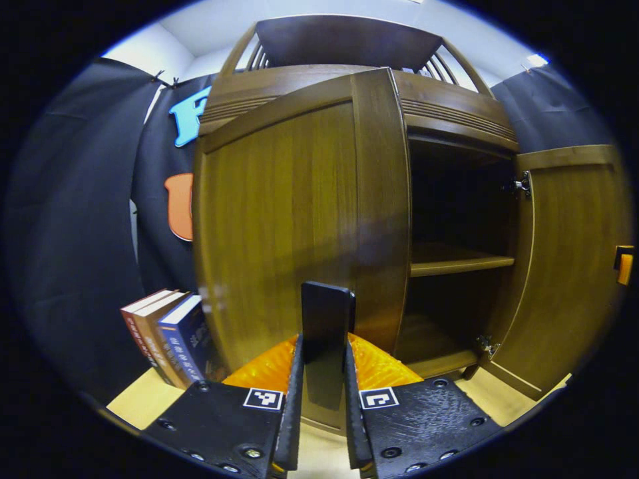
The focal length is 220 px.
Which one's further back, the point at (x=441, y=146) or the point at (x=255, y=94)?
Answer:
That would be the point at (x=441, y=146).
Which one is more distant from the lens: the point at (x=448, y=343) or the point at (x=427, y=138)?
Answer:
Probably the point at (x=448, y=343).
Estimate, in the real 3D scene, the distance from the point at (x=441, y=146) to the point at (x=383, y=86).
Answer:
About 20.0cm.
I want to know how far the point at (x=319, y=343) is from the camera.
Answer:
It's roughly 11.9cm from the lens.
At what distance from the camera does the point at (x=504, y=247) appear?
Answer:
Around 29.0cm.
What's the distance to the point at (x=383, y=86) from the camera position?
Answer:
11.6cm or so.
